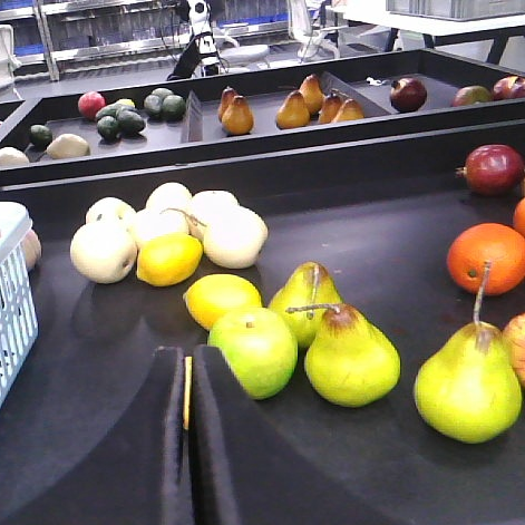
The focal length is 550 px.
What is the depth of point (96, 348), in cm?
60.2
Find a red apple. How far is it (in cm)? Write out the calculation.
Pixel: (90, 103)
Opposite edges: (81, 115), (98, 93)
Size in pixels = √((98 - 81)² + (115 - 93)²) = 28 px
Actual size ≈ 8.0 cm
Depth = focal length · actual size / size in pixels = 550 · 8.0 / 28 = 157.1 cm
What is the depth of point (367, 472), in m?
0.415
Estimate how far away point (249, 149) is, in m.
1.014
